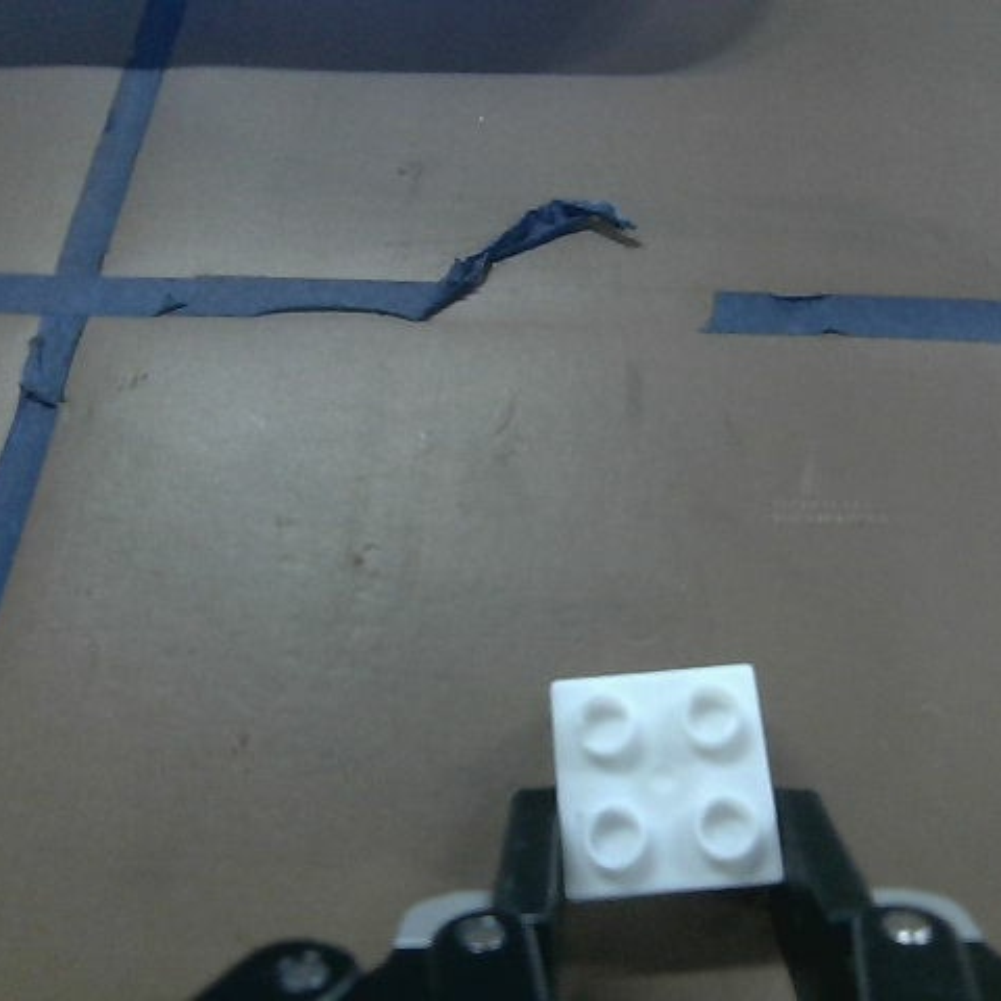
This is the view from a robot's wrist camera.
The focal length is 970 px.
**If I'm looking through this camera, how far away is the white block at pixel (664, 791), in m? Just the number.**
0.144

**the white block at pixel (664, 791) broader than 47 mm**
No

